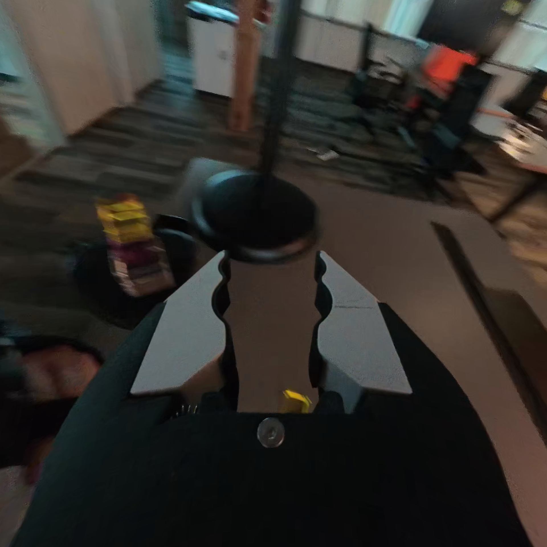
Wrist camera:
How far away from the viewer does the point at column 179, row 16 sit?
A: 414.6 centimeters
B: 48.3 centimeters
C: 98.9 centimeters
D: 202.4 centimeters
A
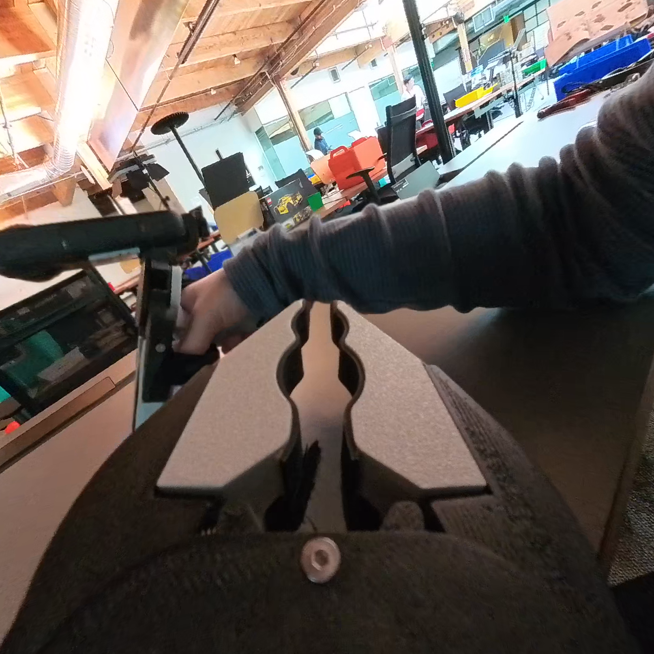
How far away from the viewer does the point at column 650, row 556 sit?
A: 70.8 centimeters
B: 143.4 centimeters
A
